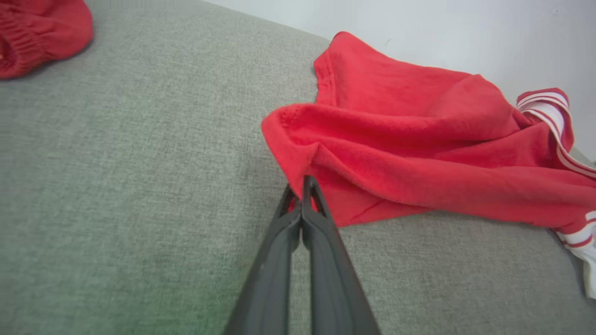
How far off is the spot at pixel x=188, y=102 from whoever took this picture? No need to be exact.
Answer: Its depth is about 14 cm.
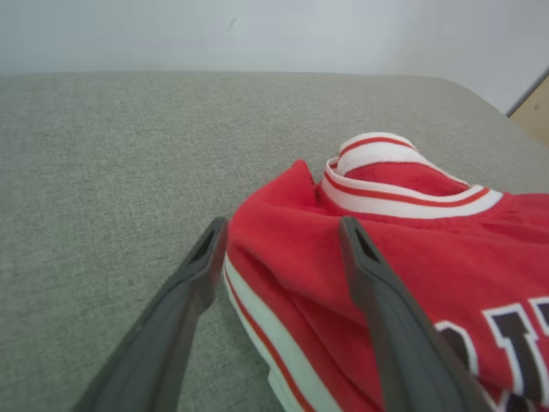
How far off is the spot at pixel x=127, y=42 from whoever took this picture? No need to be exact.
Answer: Its depth is about 34 cm.
